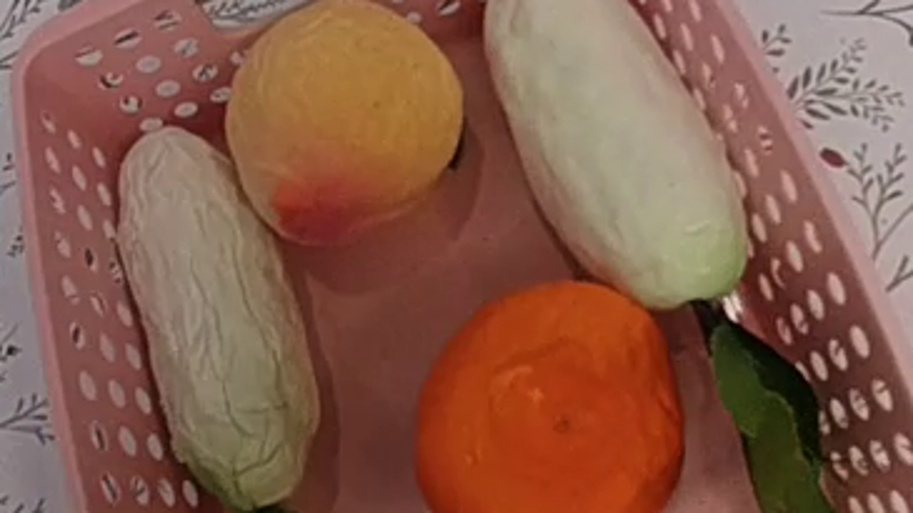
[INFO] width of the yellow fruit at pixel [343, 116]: 7 cm
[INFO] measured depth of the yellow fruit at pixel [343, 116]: 24 cm
